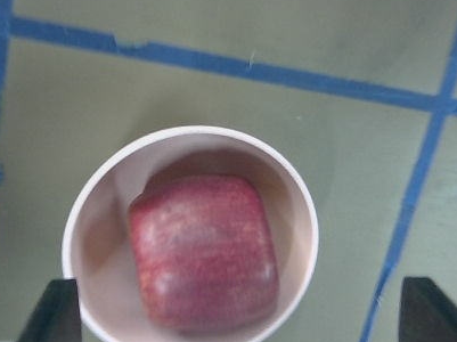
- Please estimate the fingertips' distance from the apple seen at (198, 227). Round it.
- 7 centimetres
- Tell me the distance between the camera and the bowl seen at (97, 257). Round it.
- 26 centimetres
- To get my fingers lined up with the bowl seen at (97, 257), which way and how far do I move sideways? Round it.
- left 6 centimetres
